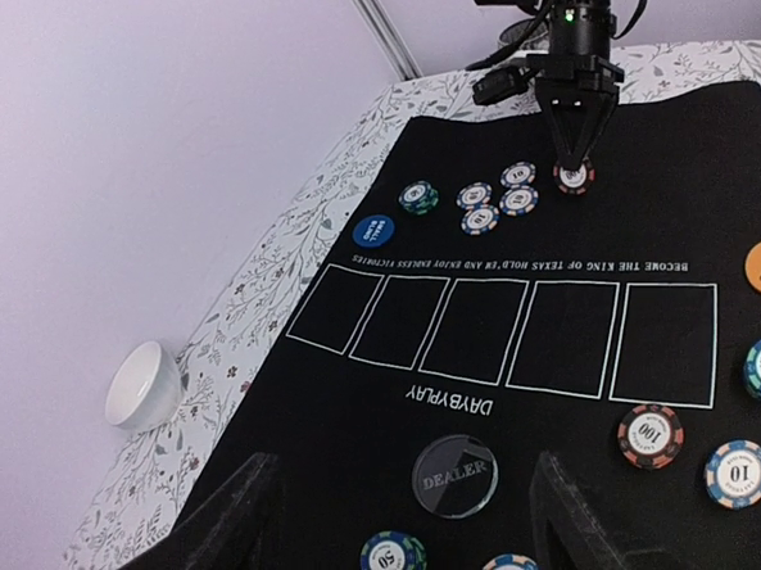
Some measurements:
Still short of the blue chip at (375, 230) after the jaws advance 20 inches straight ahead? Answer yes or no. no
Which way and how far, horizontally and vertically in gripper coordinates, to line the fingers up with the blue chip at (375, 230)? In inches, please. 1.5 inches to the left, 3.9 inches down
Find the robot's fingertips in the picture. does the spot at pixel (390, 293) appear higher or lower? higher
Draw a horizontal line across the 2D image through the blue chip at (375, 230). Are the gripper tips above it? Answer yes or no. no
